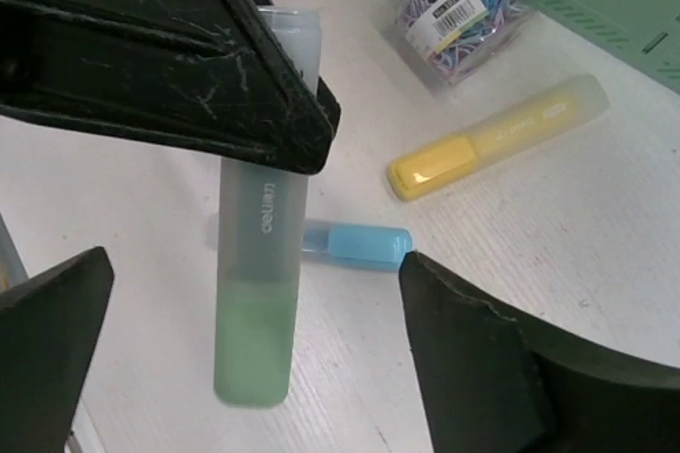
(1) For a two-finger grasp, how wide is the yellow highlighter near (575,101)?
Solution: I'd say 23 mm.
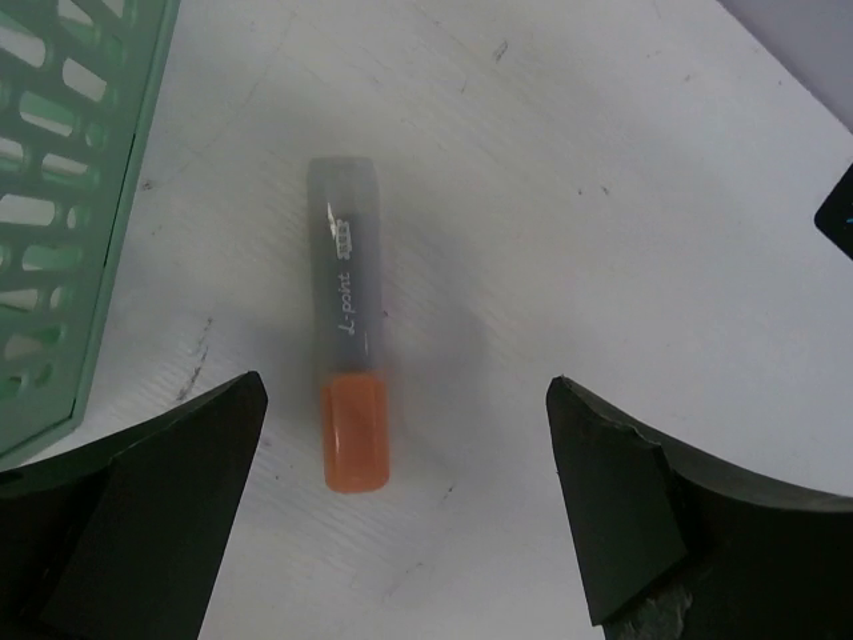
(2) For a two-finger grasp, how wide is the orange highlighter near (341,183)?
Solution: I'd say 23 mm.
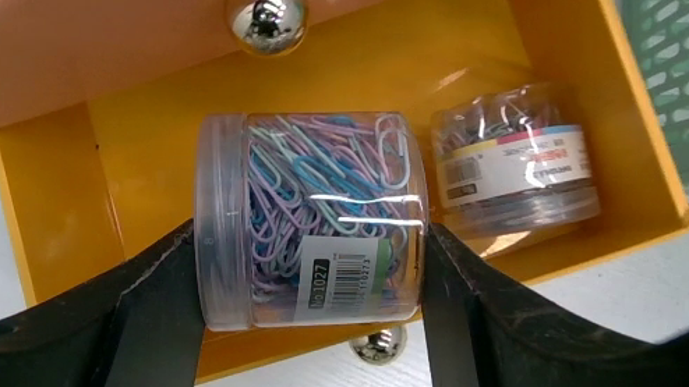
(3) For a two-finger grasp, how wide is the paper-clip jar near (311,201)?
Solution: I'd say 53 mm.
